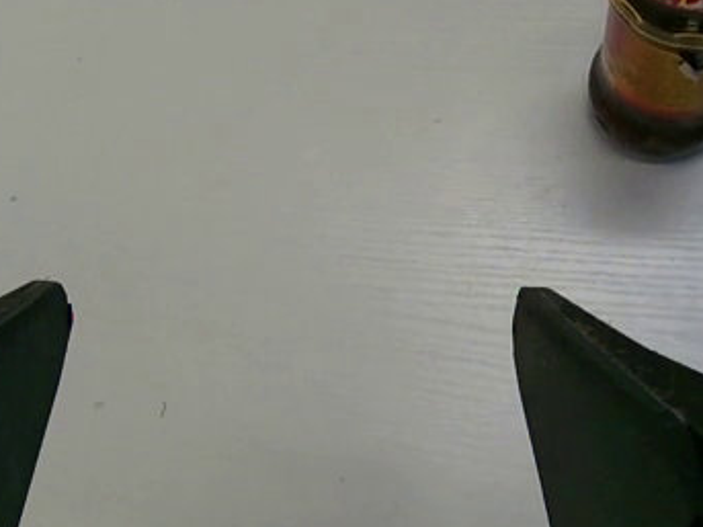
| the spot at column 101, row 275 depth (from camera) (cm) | 41.7 |
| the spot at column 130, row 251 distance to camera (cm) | 41.7 |
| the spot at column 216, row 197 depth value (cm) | 41.5 |
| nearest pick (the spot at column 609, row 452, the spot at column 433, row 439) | spot at column 609, row 452 |
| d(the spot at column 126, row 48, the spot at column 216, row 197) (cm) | 11.5 |
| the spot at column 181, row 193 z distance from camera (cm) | 41.9 |
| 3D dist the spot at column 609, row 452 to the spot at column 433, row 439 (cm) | 26.5 |
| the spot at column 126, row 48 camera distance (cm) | 45.3 |
